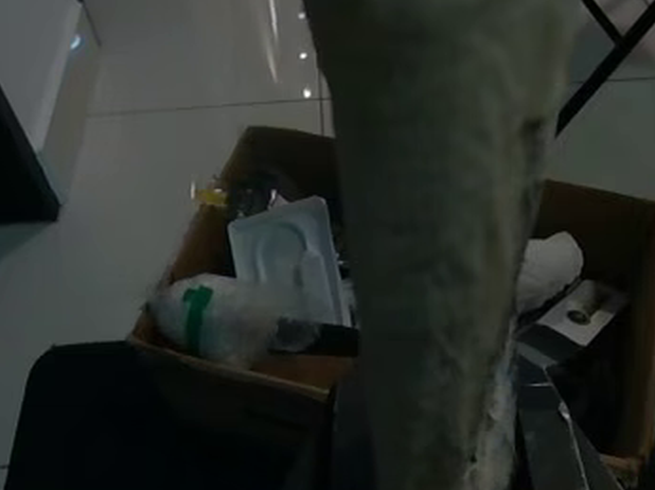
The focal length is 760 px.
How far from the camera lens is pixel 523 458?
2.75 inches

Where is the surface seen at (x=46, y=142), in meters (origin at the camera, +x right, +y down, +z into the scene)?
(-0.334, -0.120, 0.923)

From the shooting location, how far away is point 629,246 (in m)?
0.688

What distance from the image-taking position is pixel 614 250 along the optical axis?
27.46 inches

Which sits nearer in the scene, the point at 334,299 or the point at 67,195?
the point at 334,299

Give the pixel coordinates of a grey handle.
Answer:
[445, 260]

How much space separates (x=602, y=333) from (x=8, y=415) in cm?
59.7

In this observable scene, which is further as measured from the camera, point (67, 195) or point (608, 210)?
point (67, 195)

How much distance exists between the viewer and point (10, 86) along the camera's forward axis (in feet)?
2.842

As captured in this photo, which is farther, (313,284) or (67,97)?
(67,97)

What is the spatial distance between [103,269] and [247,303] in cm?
32.6

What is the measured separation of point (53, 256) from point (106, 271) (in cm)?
7.2

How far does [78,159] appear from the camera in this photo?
996mm

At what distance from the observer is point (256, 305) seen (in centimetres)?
62.1

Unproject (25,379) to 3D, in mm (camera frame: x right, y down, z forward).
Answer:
(-317, 142, 797)

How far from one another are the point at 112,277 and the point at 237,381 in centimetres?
33.5

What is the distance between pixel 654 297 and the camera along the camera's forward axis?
60.6 cm

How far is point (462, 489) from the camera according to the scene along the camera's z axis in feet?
0.196
